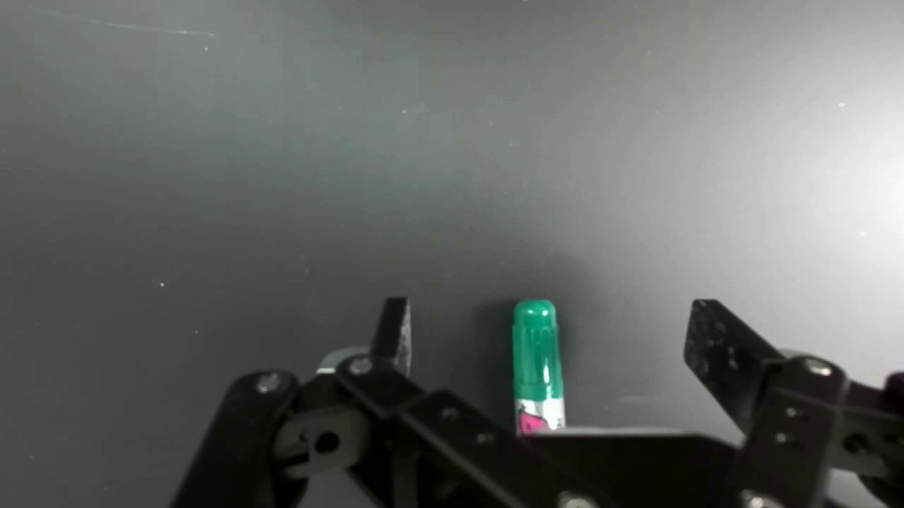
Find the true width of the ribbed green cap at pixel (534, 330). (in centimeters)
1.6 cm.
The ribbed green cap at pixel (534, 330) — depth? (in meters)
0.179 m.
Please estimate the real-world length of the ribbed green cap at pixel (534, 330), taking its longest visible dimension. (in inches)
1.3 in.
